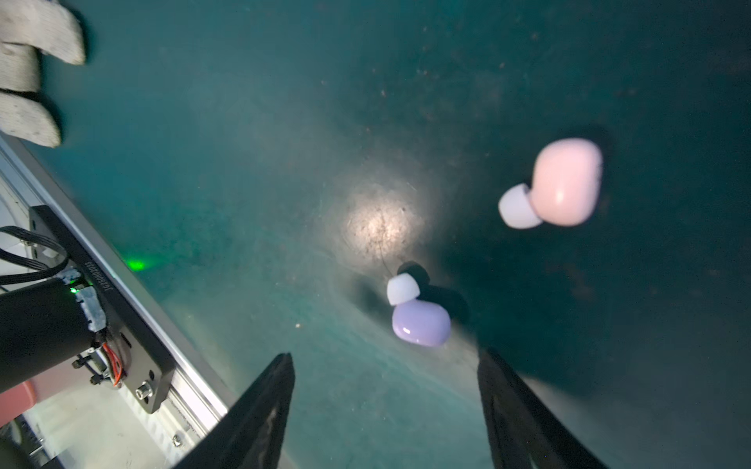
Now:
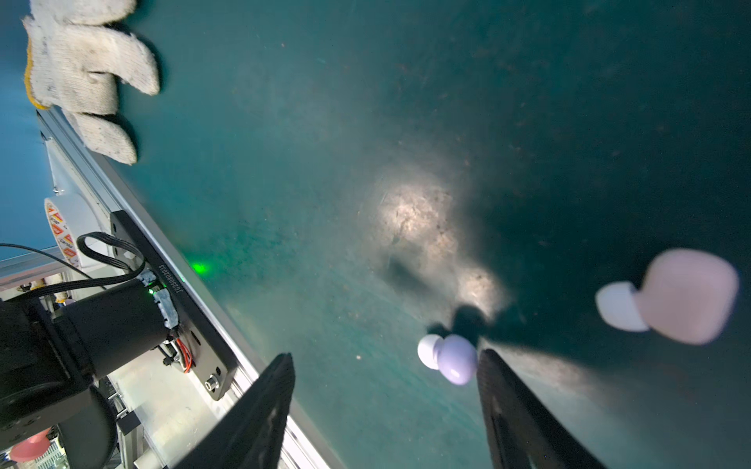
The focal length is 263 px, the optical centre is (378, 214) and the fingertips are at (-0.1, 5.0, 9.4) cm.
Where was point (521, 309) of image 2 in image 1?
[442, 236]
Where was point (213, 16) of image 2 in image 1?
out of view
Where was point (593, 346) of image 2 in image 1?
[505, 259]
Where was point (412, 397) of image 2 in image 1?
[351, 359]
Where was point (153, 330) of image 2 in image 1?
[72, 335]
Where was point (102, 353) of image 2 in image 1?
[1, 361]
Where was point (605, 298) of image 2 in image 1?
[506, 204]
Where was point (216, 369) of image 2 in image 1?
[150, 373]
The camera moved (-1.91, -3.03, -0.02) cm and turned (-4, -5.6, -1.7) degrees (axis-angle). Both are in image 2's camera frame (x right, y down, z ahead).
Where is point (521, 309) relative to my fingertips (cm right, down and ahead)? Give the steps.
Same point in image 1: (442, 236)
Lens distortion: small
With the camera's turn undone = (442, 236) rotated by (4, 5.6, 1.7) degrees = (469, 220)
Parallax in y = 220 - 309 = -89 px
Pixels from centre = 220 - 214 = 6 px
Depth = (focal length · move down - pixels from centre · move ahead) / parallax = (263 · (-3.03) - 6 · (-0.02)) / (-89) = (-796.89 - (-0.12)) / (-89) = -796.77 / (-89) = 9.0 cm
Right of the camera = (x - centre x) · depth / focal length = (521 - 378) · 9.0 / 263 = 4.9 cm
Down from the camera = (y - centre y) · depth / focal length = (309 - 214) · 9.0 / 263 = 3.3 cm
Offset = (right, down, depth) - fingertips = (4.9, 3.3, 9.0) - (-0.1, 5.0, 9.4) = (5.0, -1.7, -0.4) cm
Would closing now pinch that exact spot? no
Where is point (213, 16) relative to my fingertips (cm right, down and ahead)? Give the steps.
Same point in image 1: out of view, so can't triangulate
Depth by eye ≈ 13.5 cm
Right of the camera ≈ -8.5 cm
Down from the camera ≈ -9.5 cm
Offset = (right, down, depth) - fingertips = (-8.5, -9.5, 13.5) - (-0.1, 5.0, 9.4) = (-8.4, -14.5, 4.1) cm
Would closing now pinch that exact spot? no
